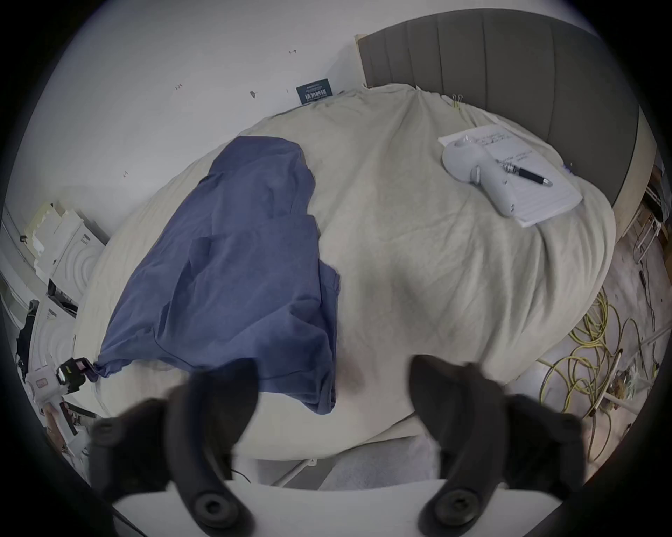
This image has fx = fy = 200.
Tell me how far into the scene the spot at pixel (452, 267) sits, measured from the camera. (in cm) About 15.4 cm.
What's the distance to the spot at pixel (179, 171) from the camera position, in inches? About 34.3 in.
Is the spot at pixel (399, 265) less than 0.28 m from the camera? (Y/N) Y.
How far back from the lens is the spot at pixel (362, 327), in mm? About 151 mm.
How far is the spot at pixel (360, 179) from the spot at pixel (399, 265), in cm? About 13.4 cm.
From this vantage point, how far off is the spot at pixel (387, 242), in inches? About 7.2 in.
